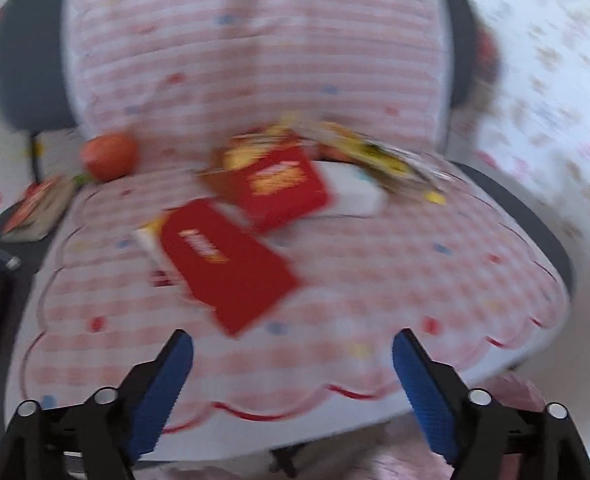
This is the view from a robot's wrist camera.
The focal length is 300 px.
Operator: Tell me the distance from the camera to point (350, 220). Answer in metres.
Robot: 0.302 m
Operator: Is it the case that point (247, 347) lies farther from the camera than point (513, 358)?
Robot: No
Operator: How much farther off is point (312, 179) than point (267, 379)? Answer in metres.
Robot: 0.093 m
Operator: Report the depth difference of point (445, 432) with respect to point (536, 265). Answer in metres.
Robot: -0.225 m
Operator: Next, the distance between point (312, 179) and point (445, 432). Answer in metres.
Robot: 0.235 m
